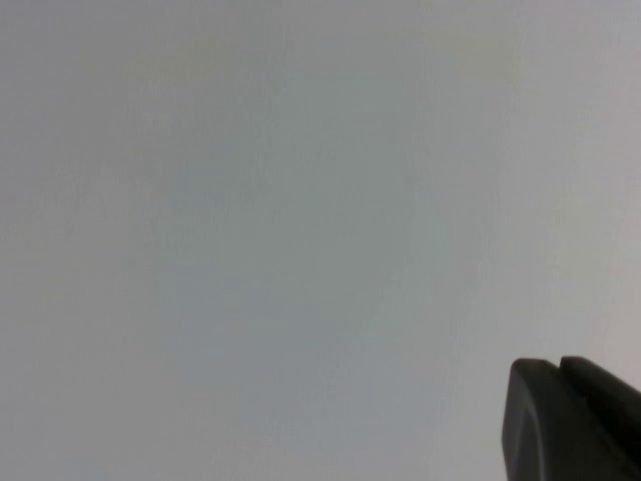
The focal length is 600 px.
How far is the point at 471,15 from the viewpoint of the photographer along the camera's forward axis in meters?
0.465

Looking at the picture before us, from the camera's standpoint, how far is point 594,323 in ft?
1.716

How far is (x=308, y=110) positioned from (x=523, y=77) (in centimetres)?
17.0

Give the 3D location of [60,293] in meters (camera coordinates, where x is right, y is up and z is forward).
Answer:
(-0.217, -0.037, 0.516)

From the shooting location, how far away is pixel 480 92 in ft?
1.576

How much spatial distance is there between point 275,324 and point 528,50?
0.300 meters

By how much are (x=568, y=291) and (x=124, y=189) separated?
1.249 feet

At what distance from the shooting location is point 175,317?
52.2 centimetres

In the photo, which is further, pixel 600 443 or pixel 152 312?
pixel 152 312

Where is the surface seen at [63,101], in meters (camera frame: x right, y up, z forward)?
(-0.200, 0.117, 0.482)

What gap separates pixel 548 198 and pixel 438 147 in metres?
0.101

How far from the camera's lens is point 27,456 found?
53.9 cm

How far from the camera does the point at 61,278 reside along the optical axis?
0.514m

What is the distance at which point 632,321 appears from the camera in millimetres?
523

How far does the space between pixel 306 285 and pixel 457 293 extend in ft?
0.422

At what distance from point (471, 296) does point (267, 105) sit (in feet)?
0.765

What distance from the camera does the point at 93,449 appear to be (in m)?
0.541

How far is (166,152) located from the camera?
492 millimetres

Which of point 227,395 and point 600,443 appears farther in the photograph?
point 227,395

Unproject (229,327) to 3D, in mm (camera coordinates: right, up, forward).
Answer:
(-75, -68, 524)

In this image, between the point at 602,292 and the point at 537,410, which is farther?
the point at 602,292
